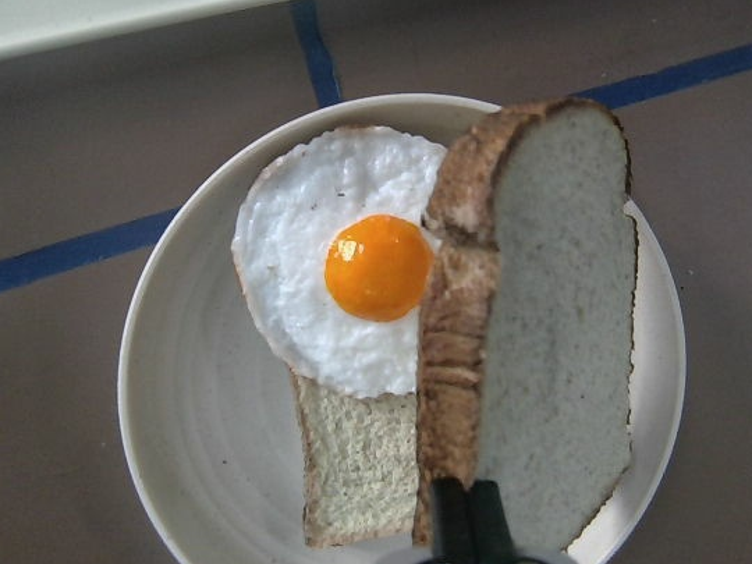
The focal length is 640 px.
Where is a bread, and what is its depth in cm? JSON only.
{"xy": [525, 329], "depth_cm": 15.0}
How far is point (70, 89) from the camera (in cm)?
21.6
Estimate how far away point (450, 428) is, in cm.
14.5
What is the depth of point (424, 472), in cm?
15.3
